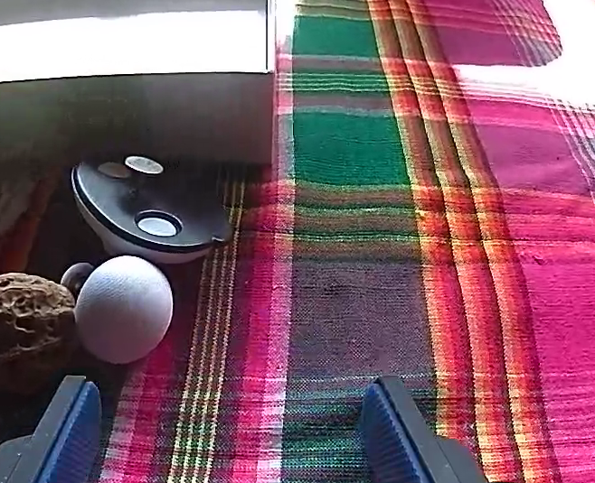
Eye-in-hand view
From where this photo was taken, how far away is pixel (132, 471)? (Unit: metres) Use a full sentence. From the viewpoint of this photo, pixel (132, 471) is 0.113m away.
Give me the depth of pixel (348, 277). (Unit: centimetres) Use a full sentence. The depth of pixel (348, 277) is 15.1cm.
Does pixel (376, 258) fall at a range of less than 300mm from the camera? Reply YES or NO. YES
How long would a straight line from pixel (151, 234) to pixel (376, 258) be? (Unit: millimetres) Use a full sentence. A straight line from pixel (151, 234) to pixel (376, 258) would be 63mm long.
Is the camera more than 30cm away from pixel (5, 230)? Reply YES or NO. NO
